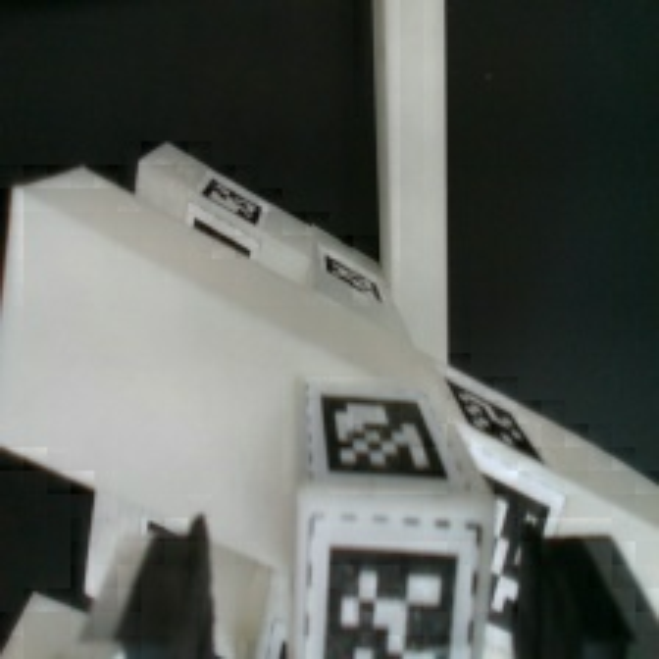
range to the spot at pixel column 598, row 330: 21 cm
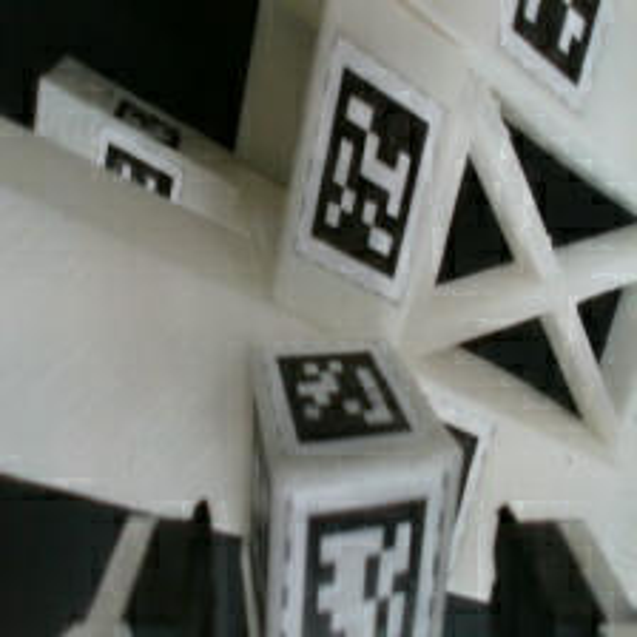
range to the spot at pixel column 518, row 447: 12 cm
